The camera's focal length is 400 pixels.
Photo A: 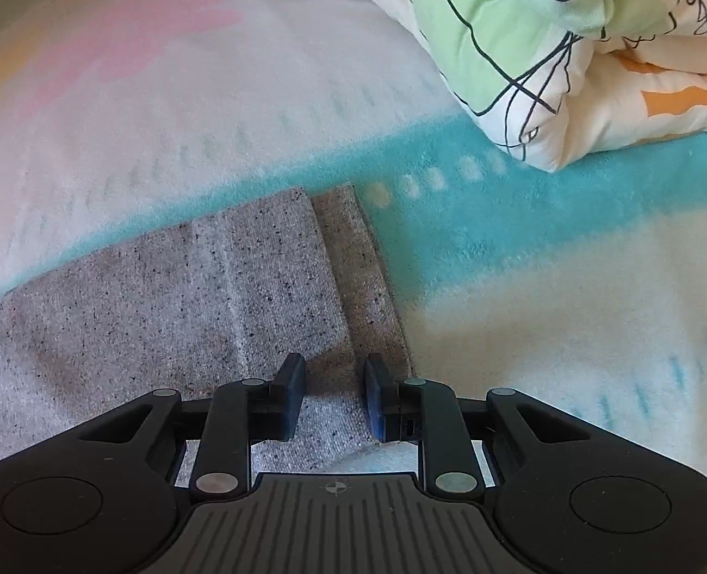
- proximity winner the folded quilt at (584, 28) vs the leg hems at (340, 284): folded quilt
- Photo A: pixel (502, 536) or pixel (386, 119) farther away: pixel (386, 119)
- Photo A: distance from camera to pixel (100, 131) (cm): 26.2
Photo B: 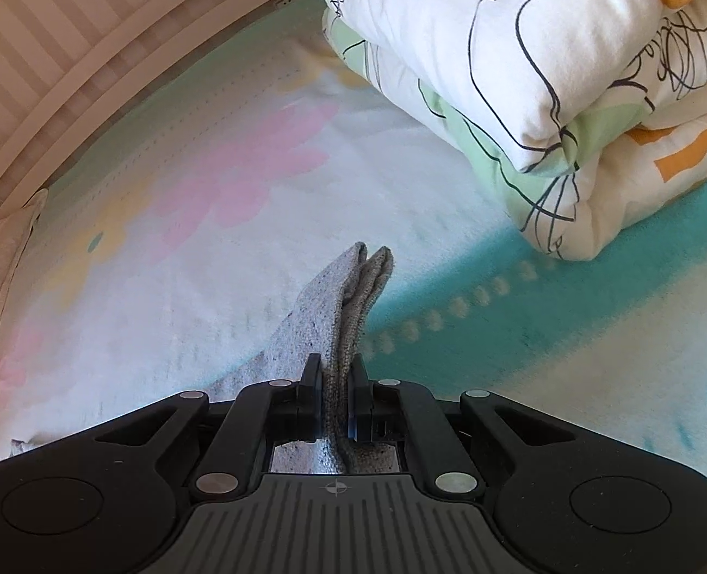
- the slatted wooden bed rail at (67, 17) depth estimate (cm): 75.8
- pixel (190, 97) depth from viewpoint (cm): 83.9
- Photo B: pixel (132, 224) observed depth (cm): 61.3
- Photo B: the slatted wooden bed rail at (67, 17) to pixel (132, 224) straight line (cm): 83.7
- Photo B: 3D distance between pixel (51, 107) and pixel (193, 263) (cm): 103.2
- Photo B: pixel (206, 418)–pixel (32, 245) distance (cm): 125.9
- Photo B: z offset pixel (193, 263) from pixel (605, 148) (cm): 21.9
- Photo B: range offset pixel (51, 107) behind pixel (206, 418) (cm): 83.3
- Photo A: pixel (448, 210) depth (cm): 20.6
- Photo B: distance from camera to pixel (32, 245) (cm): 92.2
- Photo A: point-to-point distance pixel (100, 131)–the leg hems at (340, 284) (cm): 24.5
